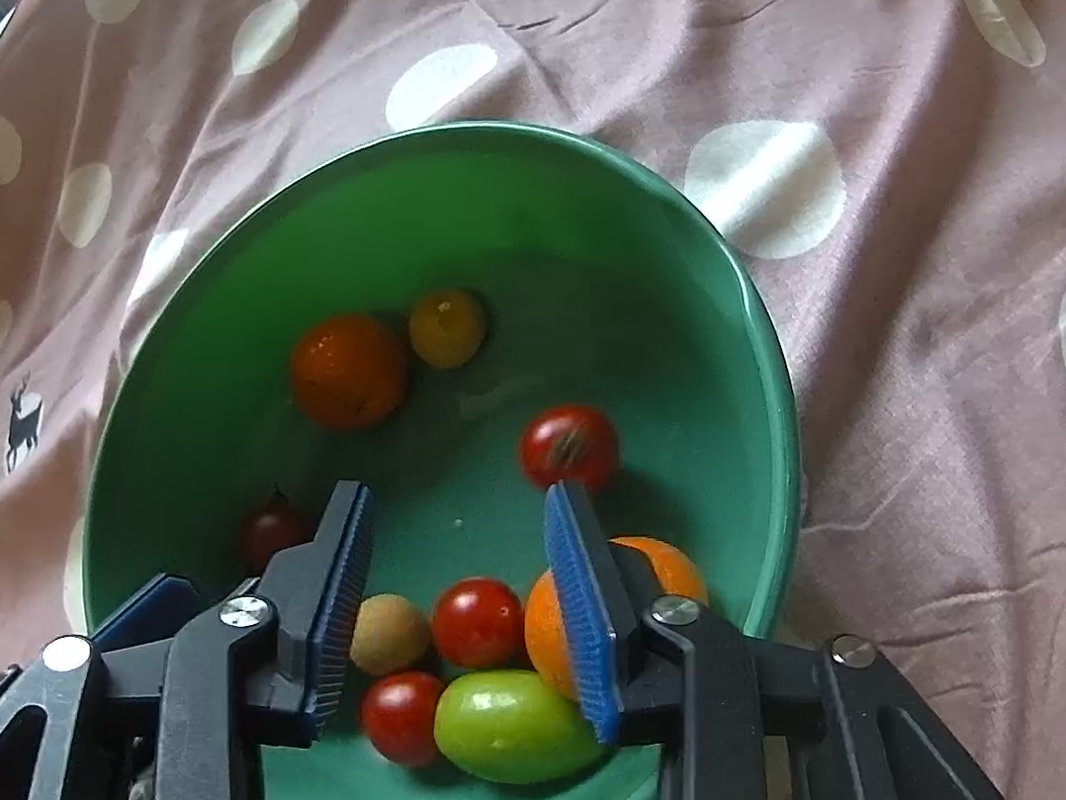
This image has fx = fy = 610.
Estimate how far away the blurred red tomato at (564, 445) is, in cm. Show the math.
Real span ≈ 2.9 cm
Edges: (519, 444), (618, 448)
Span in the image = √((618 − 519)² + (448 − 444)²) = 99 px
Depth = focal length × real span ÷ span in the image = 610 × 2.9 ÷ 99 = 17.9 cm
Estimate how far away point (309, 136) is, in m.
0.35
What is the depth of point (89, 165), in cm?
42.5
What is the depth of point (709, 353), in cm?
14.6
